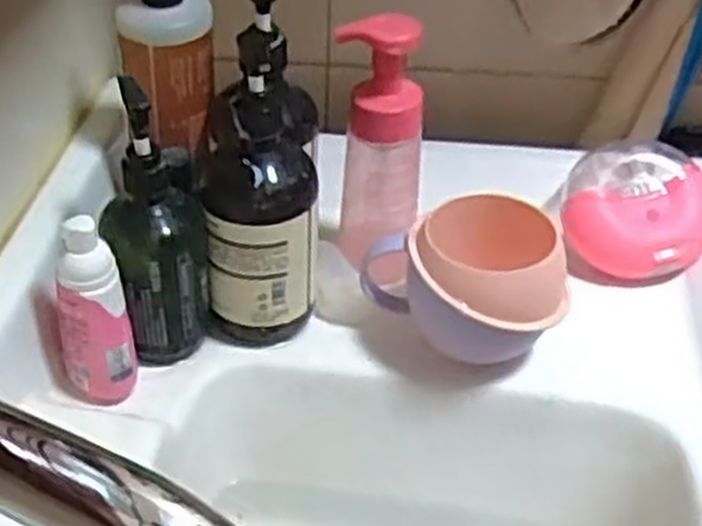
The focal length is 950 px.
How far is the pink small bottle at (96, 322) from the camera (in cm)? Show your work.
Edge pixels: (74, 215), (108, 406)
Physical span ≈ 11.5 cm
Apparent span = √((108 − 74)² + (406 − 215)²) = 194 px
Depth = focal length × physical span / apparent span = 950 × 11.5 / 194 = 56.3 cm
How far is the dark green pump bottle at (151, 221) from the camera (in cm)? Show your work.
Edge pixels: (118, 77), (190, 356)
Physical span ≈ 17.9 cm
Apparent span = √((190 − 118)² + (356 − 77)²) = 288 px
Depth = focal length × physical span / apparent span = 950 × 17.9 / 288 = 59.0 cm
